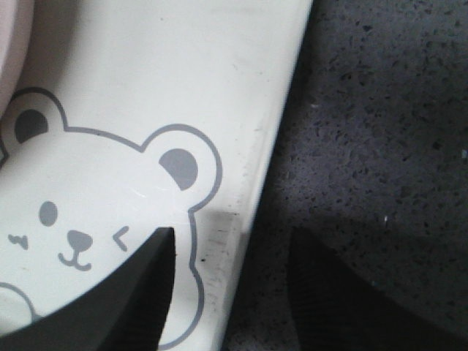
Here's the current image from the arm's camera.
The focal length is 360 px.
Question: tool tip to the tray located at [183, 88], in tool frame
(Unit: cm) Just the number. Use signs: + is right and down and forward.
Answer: [-1.9, -4.8, 4.2]

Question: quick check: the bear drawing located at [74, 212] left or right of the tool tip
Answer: left

